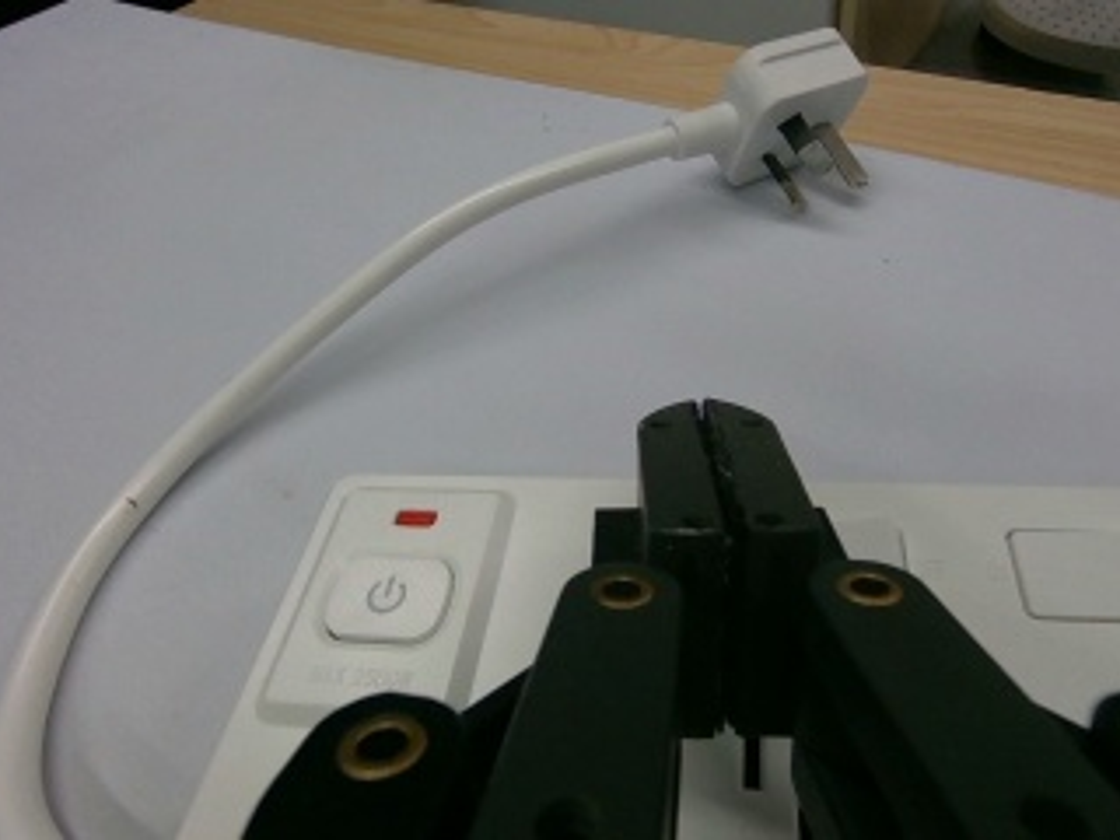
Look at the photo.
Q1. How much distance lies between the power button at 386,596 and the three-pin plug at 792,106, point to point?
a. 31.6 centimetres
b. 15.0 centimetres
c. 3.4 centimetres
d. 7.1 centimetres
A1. b

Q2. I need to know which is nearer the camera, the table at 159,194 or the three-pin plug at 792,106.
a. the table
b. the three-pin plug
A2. b

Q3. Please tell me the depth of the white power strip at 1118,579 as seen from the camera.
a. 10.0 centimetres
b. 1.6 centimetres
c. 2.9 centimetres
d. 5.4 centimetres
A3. a

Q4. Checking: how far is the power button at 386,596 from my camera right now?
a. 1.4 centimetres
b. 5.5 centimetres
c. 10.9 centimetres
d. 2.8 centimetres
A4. c

